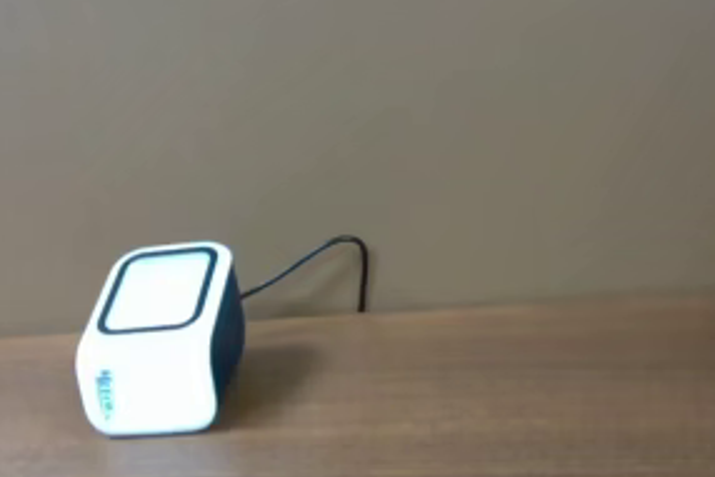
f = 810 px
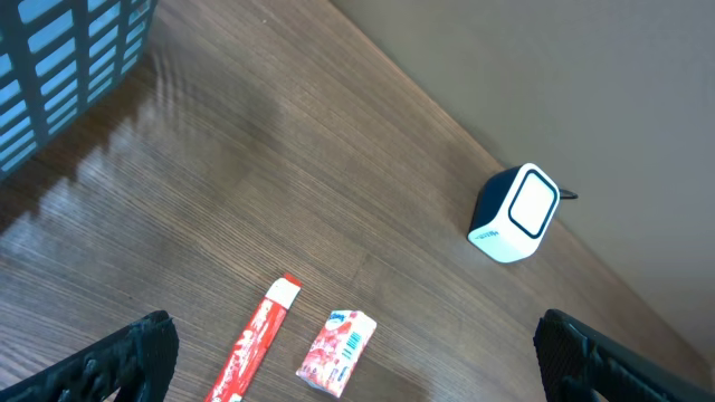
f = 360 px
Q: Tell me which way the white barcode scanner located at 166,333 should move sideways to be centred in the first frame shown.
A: right
